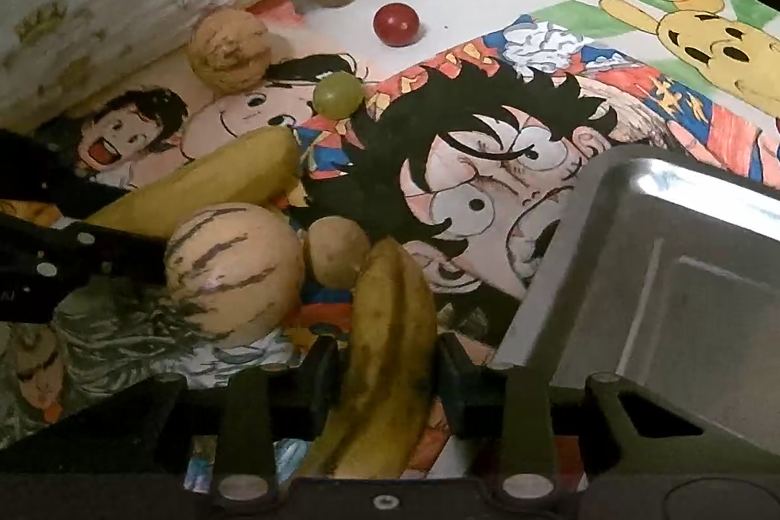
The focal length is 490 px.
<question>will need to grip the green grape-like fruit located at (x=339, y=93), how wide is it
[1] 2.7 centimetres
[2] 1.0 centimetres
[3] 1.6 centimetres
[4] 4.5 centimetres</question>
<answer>1</answer>
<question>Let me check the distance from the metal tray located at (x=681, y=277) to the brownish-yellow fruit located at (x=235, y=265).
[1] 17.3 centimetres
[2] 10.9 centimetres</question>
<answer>1</answer>
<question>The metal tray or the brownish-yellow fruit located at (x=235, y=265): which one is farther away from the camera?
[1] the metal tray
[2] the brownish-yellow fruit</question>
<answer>1</answer>
